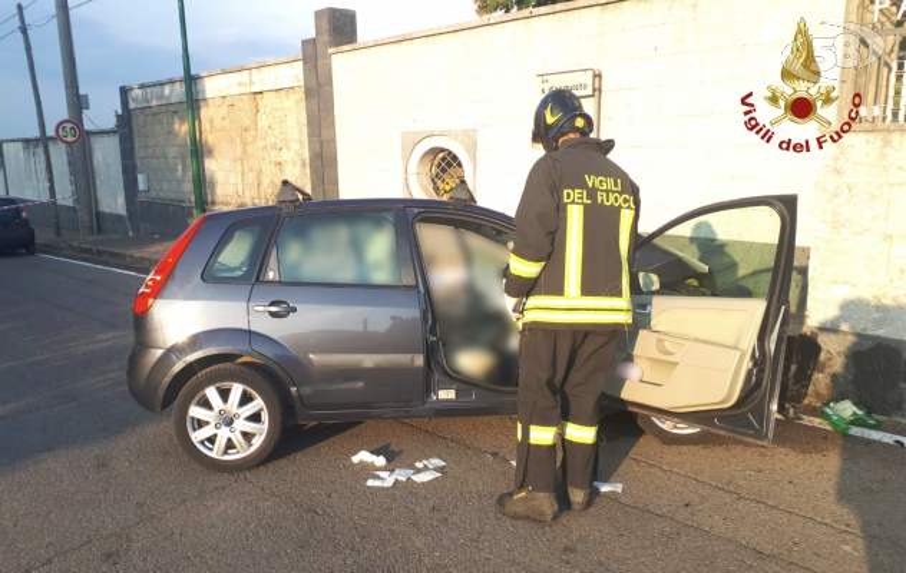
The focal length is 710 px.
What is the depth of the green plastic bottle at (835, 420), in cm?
466.2
